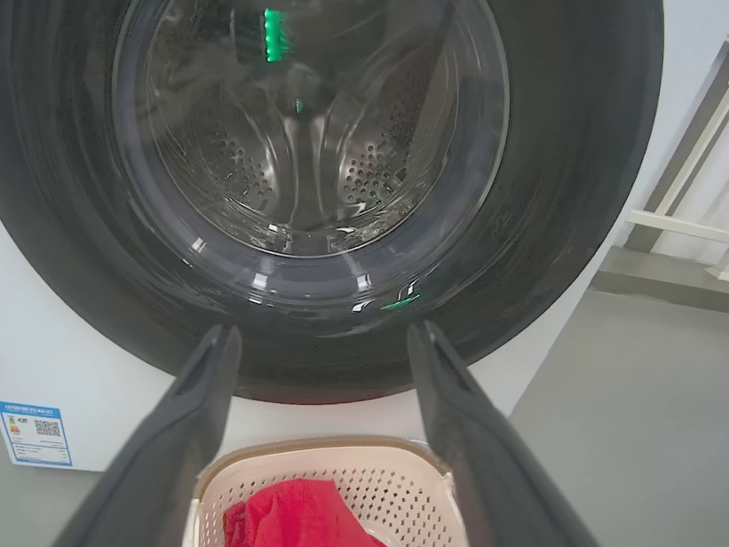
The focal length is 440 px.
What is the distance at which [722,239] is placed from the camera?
4.776ft

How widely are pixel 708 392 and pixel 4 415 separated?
1343mm

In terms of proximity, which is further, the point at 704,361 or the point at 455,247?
the point at 704,361

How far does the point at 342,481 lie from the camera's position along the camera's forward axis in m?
0.51

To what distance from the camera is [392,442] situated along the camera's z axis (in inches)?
20.30

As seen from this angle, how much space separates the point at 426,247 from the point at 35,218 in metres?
0.32

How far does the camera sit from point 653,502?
2.392ft

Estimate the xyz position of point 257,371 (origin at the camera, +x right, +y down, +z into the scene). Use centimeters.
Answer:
(-9.8, 9.1, 39.4)

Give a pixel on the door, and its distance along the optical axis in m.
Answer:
[555, 178], 0.335 m

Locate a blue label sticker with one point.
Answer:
(35, 433)

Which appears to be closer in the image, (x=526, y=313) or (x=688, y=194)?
(x=526, y=313)

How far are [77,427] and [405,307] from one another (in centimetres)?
39.4

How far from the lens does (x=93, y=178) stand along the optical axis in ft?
1.00

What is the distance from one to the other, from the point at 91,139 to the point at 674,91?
0.46 metres

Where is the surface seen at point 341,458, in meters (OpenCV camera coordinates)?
(-0.026, 0.215, 0.503)

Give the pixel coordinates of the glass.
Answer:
[305,131]

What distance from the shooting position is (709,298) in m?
1.42

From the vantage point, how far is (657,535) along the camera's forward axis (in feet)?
2.21

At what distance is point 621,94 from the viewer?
0.30 m
